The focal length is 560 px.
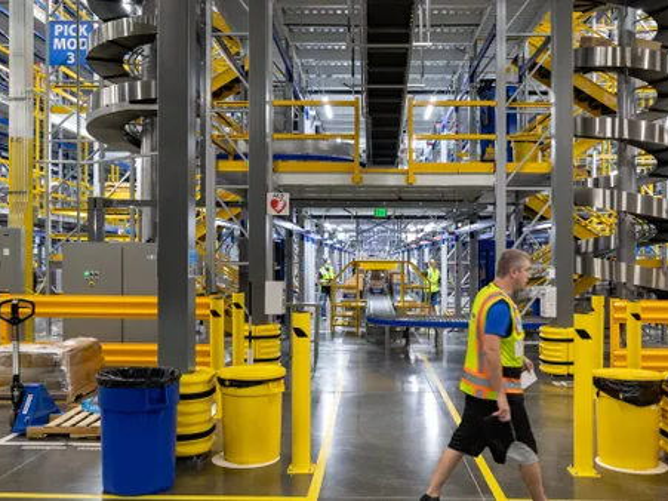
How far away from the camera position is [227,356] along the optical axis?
1117 cm

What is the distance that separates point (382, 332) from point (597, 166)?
10.9m

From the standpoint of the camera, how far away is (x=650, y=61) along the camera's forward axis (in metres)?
8.88

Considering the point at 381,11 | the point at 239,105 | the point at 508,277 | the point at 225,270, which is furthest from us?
the point at 225,270

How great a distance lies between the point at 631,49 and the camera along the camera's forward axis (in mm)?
8814

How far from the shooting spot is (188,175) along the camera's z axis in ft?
18.0

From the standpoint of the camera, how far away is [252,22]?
8965 millimetres

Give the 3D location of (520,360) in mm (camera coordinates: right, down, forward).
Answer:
(1341, 793, 3974)

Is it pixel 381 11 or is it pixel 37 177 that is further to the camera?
pixel 37 177

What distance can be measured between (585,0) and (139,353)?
31.9 feet

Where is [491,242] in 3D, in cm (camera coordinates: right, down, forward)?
(397, -21, 1400)

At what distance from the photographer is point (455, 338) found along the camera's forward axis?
1376 cm

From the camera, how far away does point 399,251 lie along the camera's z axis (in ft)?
106

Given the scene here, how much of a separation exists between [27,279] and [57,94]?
30.0 ft

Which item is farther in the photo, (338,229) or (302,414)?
(338,229)

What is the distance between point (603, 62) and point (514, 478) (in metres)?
7.13

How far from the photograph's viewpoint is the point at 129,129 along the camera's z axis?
1079cm

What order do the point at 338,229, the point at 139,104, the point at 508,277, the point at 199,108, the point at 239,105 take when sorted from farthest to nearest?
the point at 338,229, the point at 239,105, the point at 199,108, the point at 139,104, the point at 508,277

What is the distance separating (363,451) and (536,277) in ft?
28.5

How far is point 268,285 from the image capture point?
766 cm

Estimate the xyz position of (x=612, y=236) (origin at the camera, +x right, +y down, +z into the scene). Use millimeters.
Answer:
(5231, -264, 10309)

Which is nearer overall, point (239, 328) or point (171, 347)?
point (171, 347)

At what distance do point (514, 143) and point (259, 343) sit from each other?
708cm
